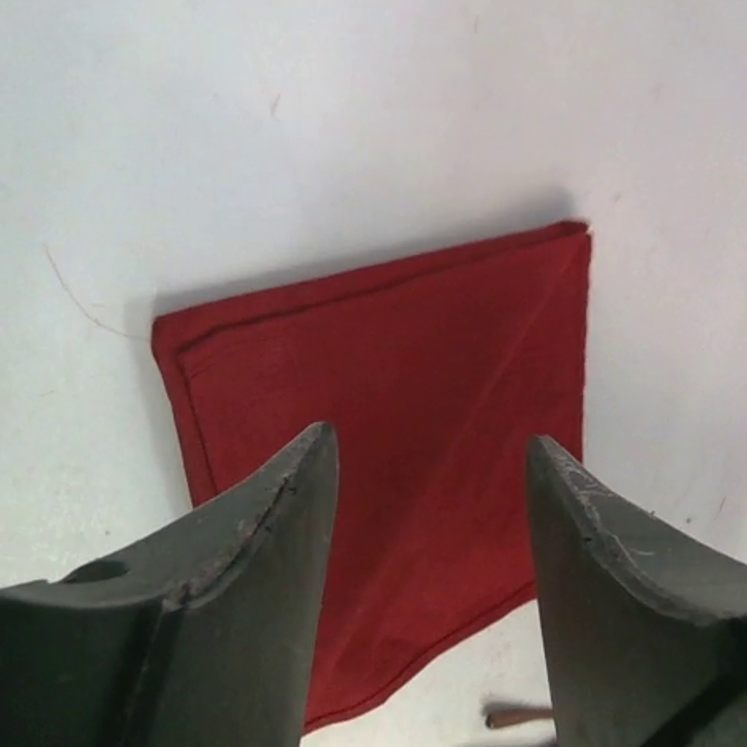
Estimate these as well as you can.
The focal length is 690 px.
<question>How far is it, along the gripper's heading, from the fingertips to the cloth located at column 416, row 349?
A) 32.9 centimetres
B) 71.4 centimetres
C) 15.1 centimetres
D) 155.1 centimetres</question>
<answer>C</answer>
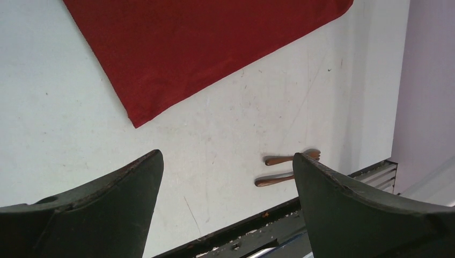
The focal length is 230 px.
<question>How far is it, along the gripper's heading, from the fingertips to the cloth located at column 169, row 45?
A) 16.8 centimetres
B) 11.7 centimetres</question>
<answer>A</answer>
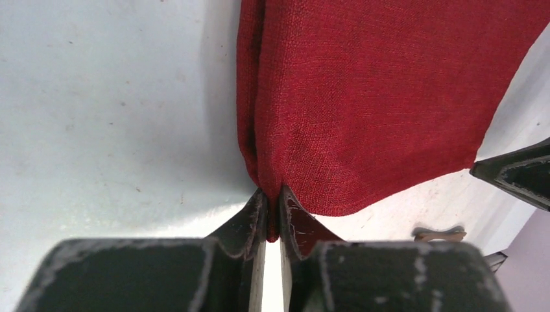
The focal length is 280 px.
<question>How far is it, along the gripper's heading, from the fingertips to the cloth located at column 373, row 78?
A) 10.5 centimetres
B) 5.0 centimetres</question>
<answer>B</answer>
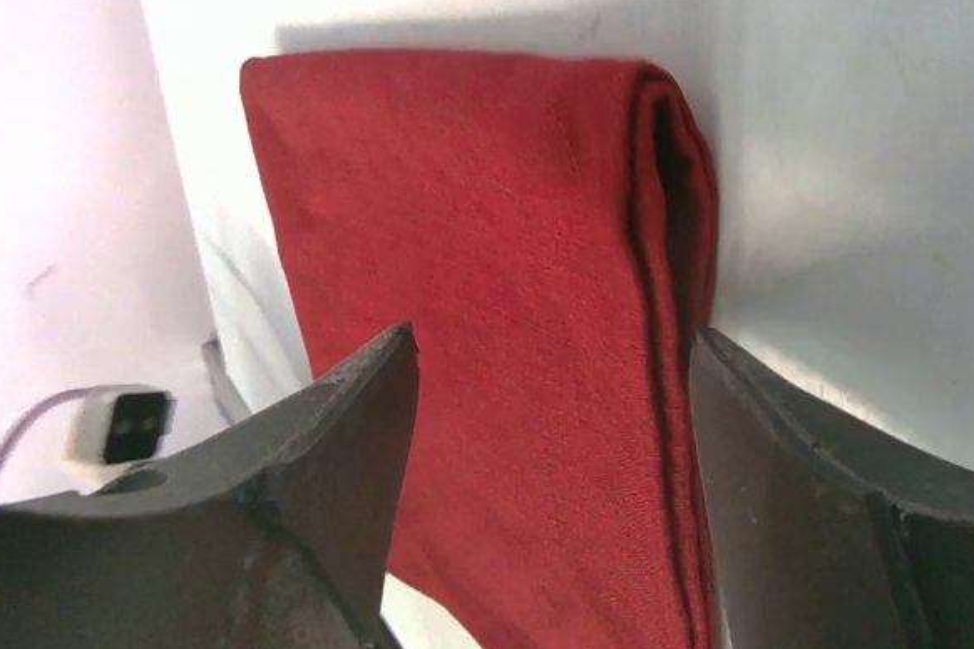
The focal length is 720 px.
<question>How far is it, along the gripper's heading, from the fingertips to the cloth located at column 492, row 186?
A) 3.1 centimetres
B) 1.7 centimetres
C) 5.6 centimetres</question>
<answer>C</answer>
